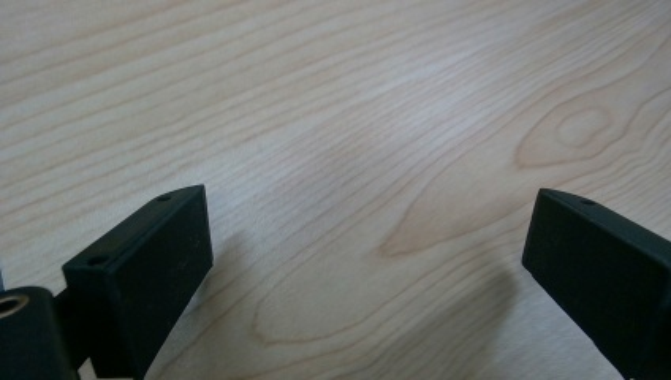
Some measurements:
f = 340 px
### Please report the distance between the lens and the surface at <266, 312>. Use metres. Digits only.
0.10

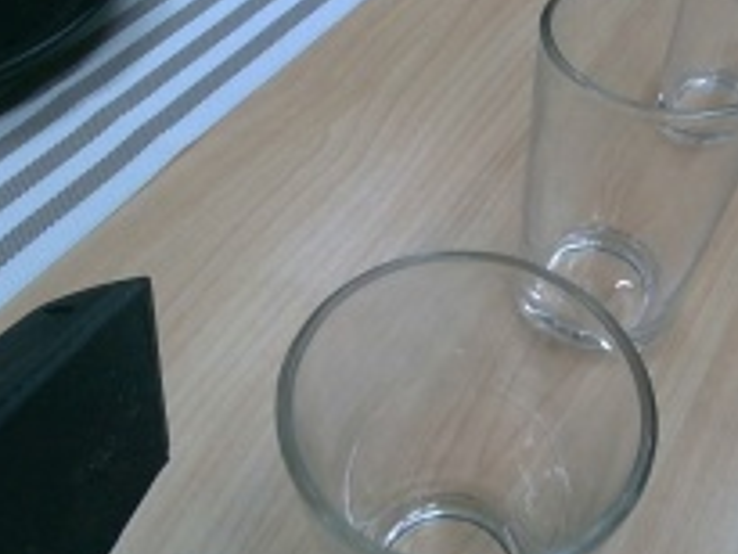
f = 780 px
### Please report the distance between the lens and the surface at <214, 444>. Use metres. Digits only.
0.25

